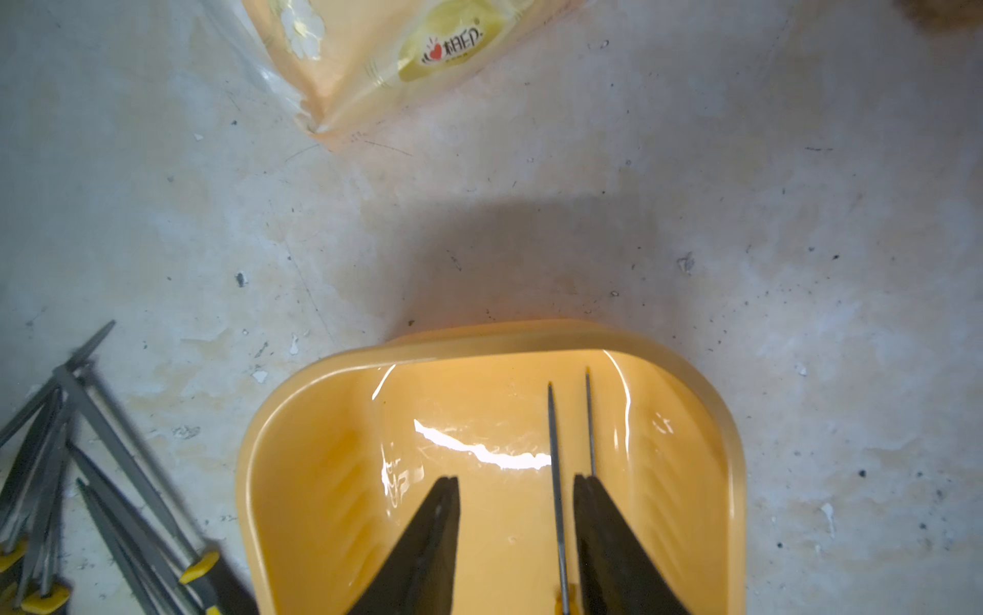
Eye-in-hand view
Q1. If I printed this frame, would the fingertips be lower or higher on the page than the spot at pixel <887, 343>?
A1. lower

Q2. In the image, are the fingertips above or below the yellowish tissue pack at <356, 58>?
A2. below

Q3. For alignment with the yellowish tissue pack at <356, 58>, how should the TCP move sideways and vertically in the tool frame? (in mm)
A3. 52 millimeters left; 104 millimeters up

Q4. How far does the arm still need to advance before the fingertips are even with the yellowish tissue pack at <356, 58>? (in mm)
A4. 75 millimeters

